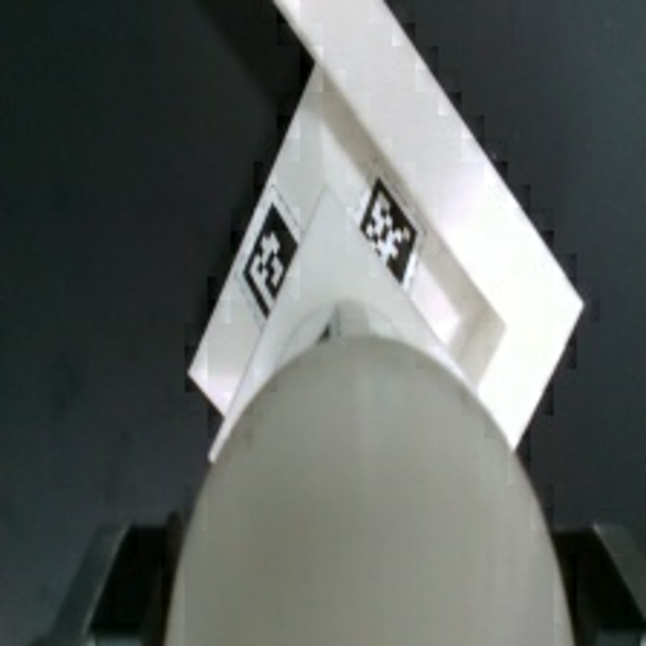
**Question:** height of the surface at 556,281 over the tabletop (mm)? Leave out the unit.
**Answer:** 31

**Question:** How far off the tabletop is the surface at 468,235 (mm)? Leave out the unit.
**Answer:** 31

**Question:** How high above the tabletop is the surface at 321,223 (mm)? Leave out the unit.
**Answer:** 63

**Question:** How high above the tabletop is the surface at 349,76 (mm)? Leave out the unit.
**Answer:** 31

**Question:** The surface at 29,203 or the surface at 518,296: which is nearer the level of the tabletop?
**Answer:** surface at 29,203

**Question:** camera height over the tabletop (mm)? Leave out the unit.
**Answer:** 189

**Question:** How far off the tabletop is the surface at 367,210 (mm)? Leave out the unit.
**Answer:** 17

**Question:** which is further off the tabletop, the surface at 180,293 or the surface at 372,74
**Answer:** surface at 372,74

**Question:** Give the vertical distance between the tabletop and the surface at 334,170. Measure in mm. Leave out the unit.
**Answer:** 17

